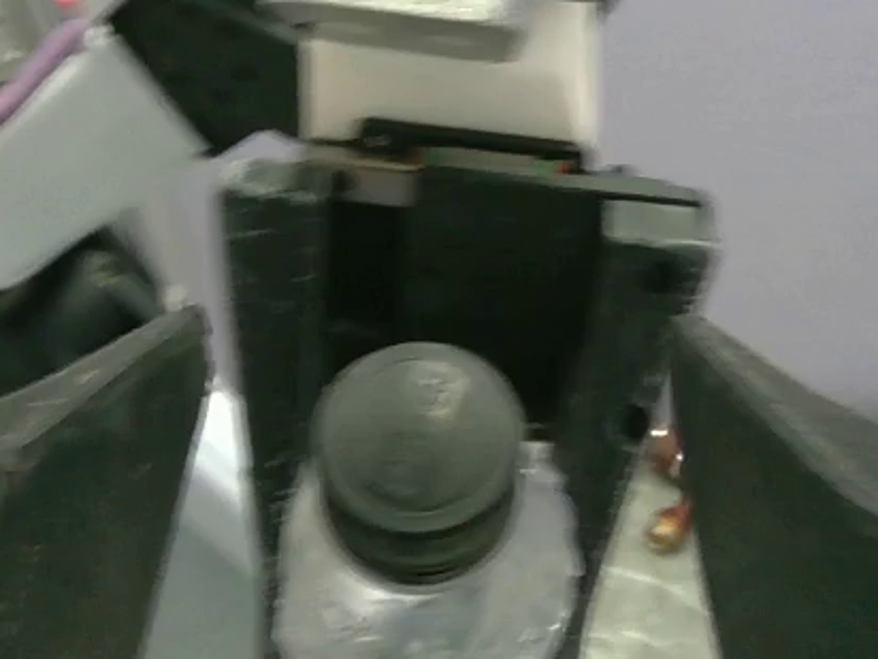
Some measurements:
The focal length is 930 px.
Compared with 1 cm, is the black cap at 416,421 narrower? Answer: No
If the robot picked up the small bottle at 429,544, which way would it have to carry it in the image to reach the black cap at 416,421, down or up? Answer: Up
